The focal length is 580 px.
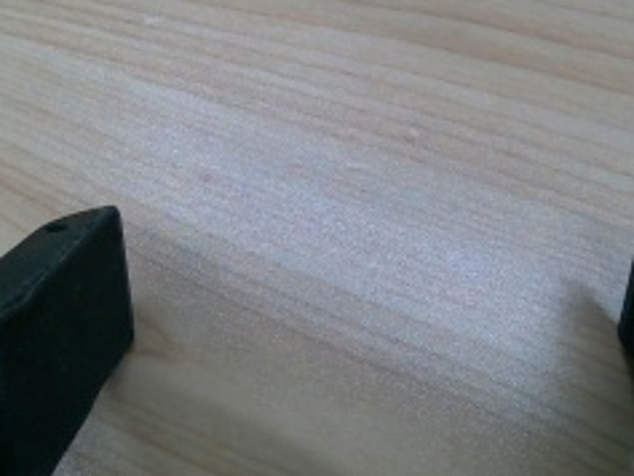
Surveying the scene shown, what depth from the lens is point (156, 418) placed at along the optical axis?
0.100 metres

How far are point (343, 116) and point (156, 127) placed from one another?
0.040 metres

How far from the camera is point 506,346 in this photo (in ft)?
0.343

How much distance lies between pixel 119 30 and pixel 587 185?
0.360 ft

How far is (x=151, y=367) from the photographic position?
0.341ft

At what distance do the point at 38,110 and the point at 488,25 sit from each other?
104 mm

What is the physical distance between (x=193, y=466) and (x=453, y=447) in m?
0.043

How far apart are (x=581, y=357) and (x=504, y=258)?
22 mm

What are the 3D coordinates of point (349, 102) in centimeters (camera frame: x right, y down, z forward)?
(0.7, -2.9, 12.6)

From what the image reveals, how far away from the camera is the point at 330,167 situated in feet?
0.392

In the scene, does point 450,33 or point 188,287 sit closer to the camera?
point 188,287

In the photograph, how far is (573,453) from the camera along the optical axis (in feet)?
0.318

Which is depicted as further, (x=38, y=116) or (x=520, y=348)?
(x=38, y=116)

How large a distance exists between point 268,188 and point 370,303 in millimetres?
31

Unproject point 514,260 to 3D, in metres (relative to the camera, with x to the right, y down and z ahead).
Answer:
(0.038, 0.004, 0.111)

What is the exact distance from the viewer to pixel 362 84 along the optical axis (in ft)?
0.420

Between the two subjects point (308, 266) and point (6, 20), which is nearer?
point (308, 266)

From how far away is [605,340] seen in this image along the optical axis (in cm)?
10.4

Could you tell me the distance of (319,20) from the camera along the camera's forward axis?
0.135 metres

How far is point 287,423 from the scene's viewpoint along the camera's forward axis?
0.327ft

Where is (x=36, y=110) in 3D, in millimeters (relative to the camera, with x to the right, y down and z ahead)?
(-61, -28, 126)
